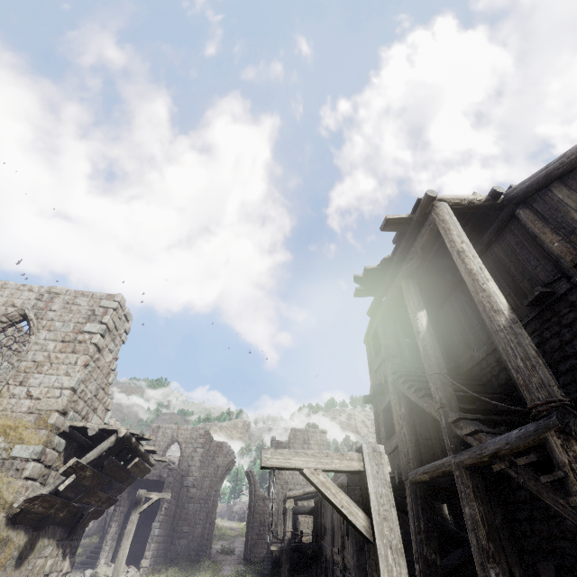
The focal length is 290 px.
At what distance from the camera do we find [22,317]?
11039 millimetres

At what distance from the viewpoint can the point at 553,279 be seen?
618 cm

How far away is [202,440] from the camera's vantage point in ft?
99.5

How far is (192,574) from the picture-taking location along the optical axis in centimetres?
2031

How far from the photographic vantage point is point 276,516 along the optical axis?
27.1m

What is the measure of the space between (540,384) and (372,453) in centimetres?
254

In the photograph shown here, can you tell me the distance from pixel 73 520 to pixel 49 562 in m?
1.12

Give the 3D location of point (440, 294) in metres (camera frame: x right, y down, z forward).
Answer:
(5.45, 0.21, 10.36)

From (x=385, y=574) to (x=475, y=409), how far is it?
442 cm

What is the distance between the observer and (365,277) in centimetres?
947

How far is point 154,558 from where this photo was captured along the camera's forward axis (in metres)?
21.6

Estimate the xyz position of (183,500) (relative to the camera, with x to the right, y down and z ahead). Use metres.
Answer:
(-9.81, 19.82, 26.94)

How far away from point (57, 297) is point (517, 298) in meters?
15.7

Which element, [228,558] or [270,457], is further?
[228,558]

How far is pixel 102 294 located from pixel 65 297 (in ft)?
4.33

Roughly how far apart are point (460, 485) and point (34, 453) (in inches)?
428

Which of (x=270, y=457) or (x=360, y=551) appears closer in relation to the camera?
(x=270, y=457)

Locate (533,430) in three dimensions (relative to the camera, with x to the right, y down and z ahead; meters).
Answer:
(3.29, 1.91, 3.88)

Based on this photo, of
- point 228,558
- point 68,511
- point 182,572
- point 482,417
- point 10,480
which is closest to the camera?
point 482,417

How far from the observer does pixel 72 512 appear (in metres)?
9.67

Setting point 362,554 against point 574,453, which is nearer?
point 574,453

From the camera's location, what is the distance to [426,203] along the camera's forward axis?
24.0 feet

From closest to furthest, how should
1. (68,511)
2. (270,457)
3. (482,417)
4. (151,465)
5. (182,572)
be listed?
1. (270,457)
2. (482,417)
3. (68,511)
4. (151,465)
5. (182,572)
